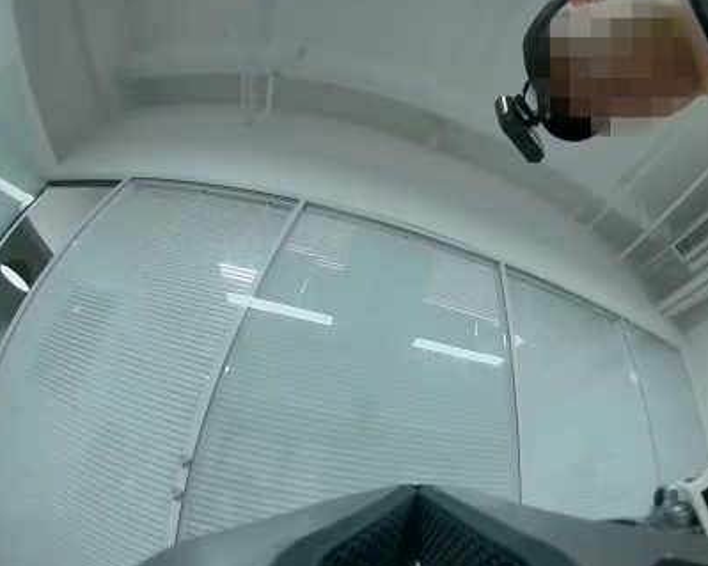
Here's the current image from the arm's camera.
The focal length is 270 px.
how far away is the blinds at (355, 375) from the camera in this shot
From the viewpoint of this photo, the blinds at (355, 375) is 83.6 centimetres away.
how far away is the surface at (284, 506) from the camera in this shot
From the viewpoint of this photo, the surface at (284, 506) is 56.6 centimetres away.
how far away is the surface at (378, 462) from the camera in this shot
From the viewpoint of this photo, the surface at (378, 462) is 66.5 centimetres away.
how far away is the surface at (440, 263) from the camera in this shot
From the viewpoint of this photo, the surface at (440, 263) is 122.7 centimetres away.
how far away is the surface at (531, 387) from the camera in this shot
From the viewpoint of this photo, the surface at (531, 387) is 87.1 centimetres away.
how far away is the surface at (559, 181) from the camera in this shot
From the viewpoint of this photo, the surface at (559, 181) is 179.5 centimetres away.
